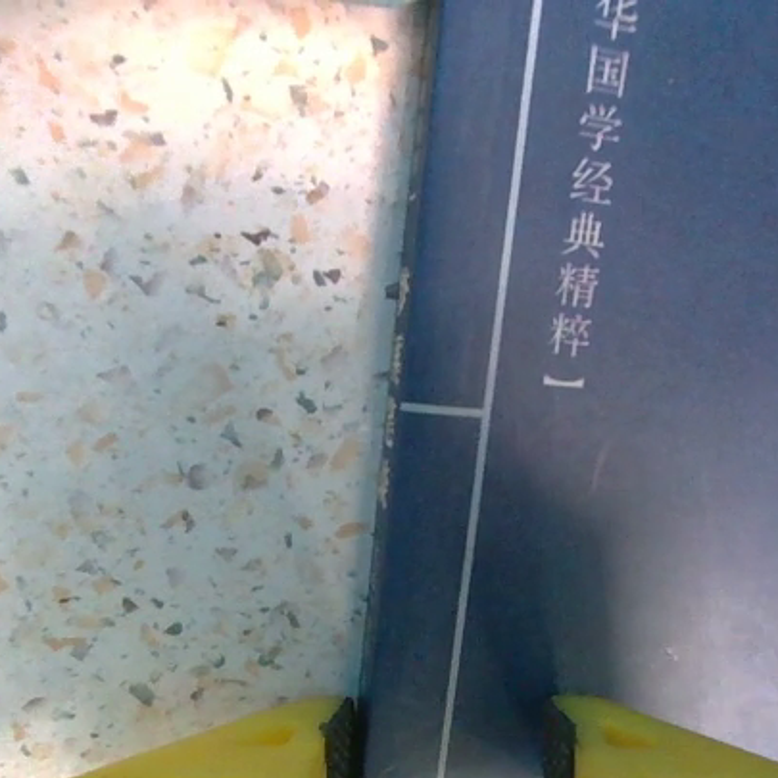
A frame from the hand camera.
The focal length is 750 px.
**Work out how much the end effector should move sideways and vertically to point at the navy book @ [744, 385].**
34 mm right, 42 mm up

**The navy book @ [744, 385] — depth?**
85 mm

